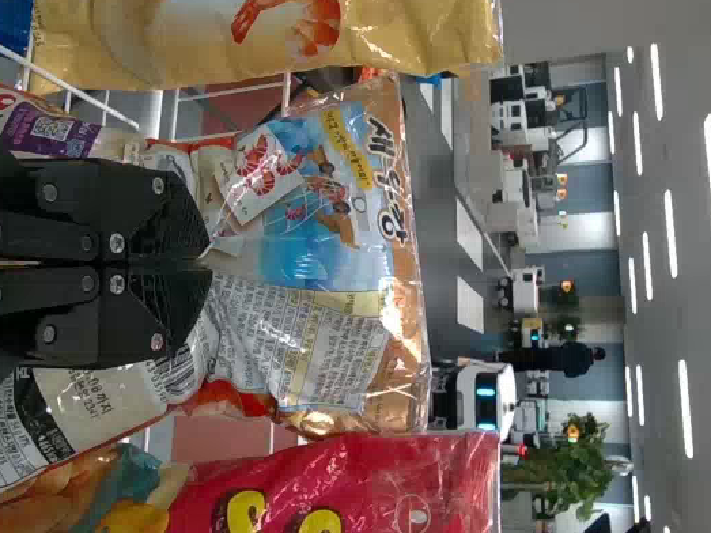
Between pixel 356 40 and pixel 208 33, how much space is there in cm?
6.9

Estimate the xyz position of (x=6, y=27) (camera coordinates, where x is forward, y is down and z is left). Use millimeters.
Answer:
(305, -132, 192)

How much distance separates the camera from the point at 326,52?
248mm

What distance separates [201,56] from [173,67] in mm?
18

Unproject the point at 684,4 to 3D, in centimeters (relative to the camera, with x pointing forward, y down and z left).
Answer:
(178.3, -92.2, -115.3)

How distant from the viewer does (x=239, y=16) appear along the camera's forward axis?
247 millimetres

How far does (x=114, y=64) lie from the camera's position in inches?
10.77

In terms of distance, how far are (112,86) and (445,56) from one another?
0.174 metres

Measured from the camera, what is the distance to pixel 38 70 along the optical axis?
10.71 inches

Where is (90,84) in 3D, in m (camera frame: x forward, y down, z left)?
(0.287, -0.096, 0.139)

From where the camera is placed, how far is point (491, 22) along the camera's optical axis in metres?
0.236

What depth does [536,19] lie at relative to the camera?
196.0cm

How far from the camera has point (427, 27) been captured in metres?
0.242

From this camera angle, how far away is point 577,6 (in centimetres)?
187.3

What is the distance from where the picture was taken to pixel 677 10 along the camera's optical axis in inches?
71.33
